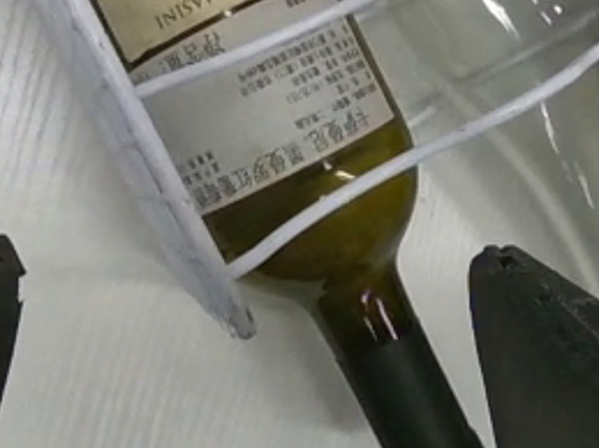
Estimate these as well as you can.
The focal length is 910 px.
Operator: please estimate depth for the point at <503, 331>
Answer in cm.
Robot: The camera sees the point at <503, 331> at a depth of 13.5 centimetres.
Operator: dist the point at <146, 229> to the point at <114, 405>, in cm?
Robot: Measured in 3D, the distance from the point at <146, 229> to the point at <114, 405> is 6.0 centimetres.
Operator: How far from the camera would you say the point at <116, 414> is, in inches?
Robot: Relative to the camera, the point at <116, 414> sits at a depth of 12.3 inches.
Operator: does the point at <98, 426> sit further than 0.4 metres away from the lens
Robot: no
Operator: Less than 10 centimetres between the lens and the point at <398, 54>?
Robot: no
